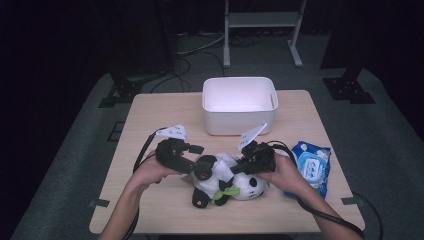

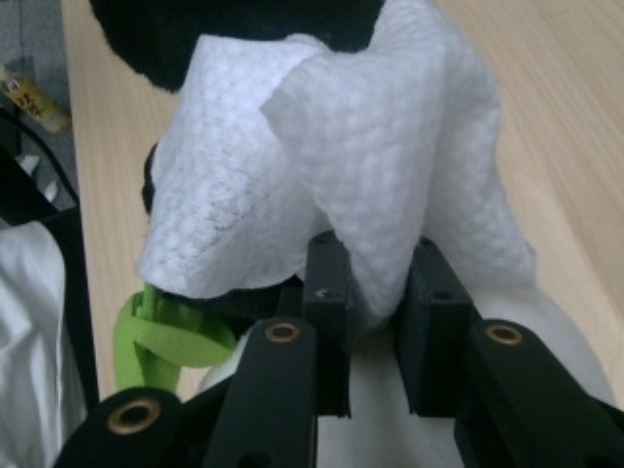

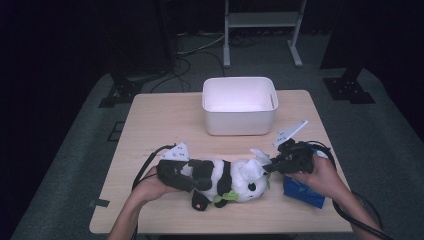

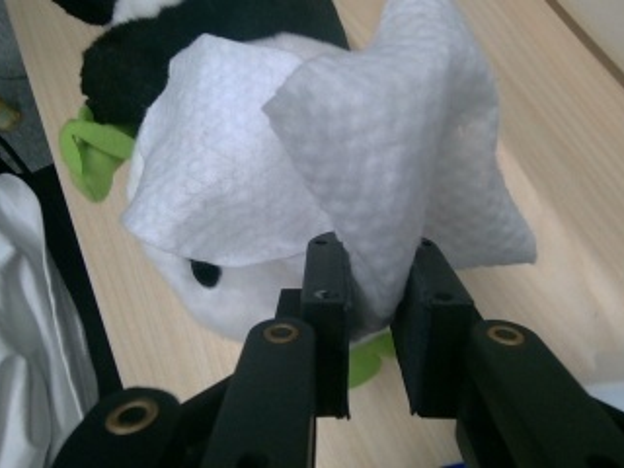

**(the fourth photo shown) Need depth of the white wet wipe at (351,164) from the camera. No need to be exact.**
0.08 metres

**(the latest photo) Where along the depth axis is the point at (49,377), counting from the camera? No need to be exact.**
0.30 metres

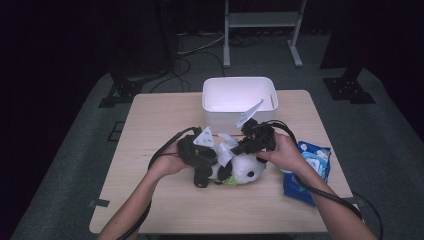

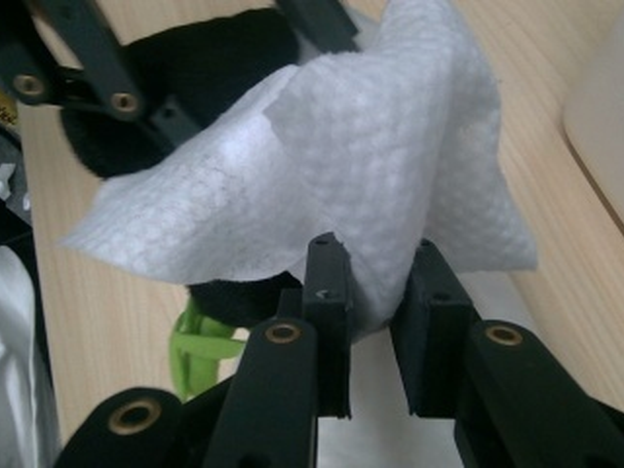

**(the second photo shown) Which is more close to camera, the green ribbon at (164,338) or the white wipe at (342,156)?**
the white wipe

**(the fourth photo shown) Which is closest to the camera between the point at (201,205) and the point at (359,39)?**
the point at (201,205)

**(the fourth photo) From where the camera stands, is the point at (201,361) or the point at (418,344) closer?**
the point at (418,344)

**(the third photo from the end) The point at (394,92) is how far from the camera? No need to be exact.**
0.07 metres

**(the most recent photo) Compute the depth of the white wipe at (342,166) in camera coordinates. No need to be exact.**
0.08 metres

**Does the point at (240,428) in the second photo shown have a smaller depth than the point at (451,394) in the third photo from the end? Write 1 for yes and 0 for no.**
1

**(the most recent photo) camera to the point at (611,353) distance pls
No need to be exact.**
0.22 metres

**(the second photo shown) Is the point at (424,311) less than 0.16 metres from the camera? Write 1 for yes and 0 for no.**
1

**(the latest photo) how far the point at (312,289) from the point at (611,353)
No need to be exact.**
0.22 metres

